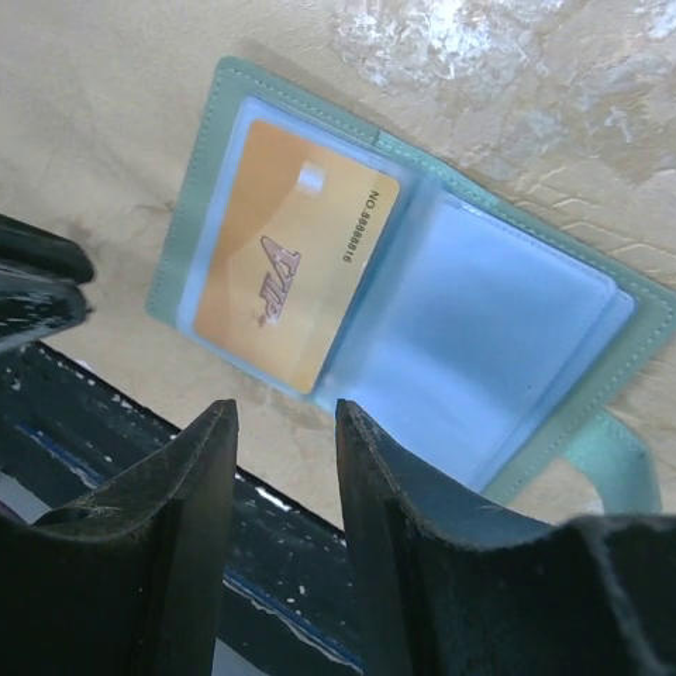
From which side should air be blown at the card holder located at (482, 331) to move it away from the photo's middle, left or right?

left

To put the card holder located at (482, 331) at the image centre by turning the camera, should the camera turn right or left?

right

